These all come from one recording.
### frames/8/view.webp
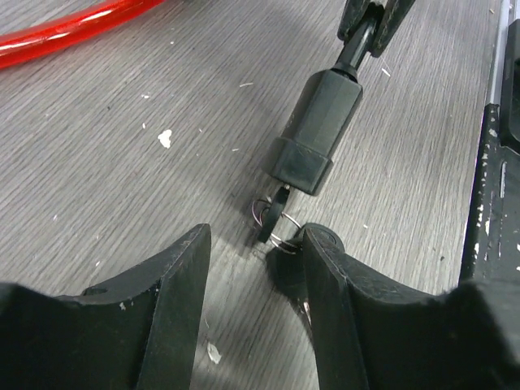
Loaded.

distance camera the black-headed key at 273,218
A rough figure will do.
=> Around 0.14 meters.
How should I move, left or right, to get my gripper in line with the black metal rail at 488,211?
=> Right.
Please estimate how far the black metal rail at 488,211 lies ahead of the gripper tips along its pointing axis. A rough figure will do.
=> Around 0.05 meters.
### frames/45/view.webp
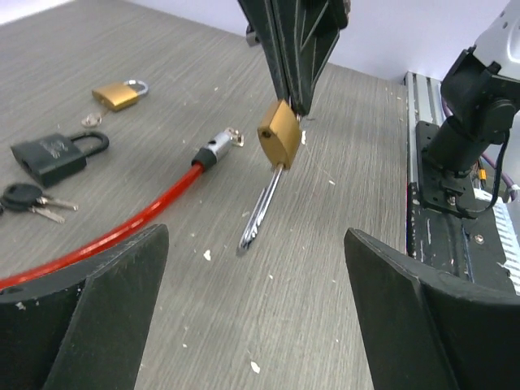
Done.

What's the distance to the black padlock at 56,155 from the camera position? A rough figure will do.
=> Around 0.32 meters.
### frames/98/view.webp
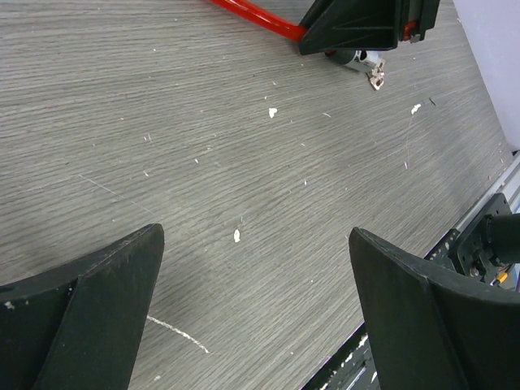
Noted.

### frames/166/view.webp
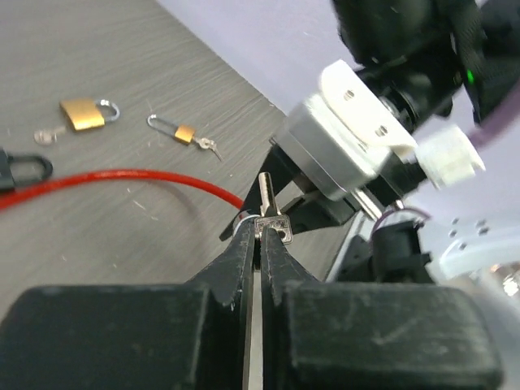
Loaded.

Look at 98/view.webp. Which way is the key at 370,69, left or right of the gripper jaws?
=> Right.
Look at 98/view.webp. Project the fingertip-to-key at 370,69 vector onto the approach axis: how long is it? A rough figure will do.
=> Around 0.24 meters.
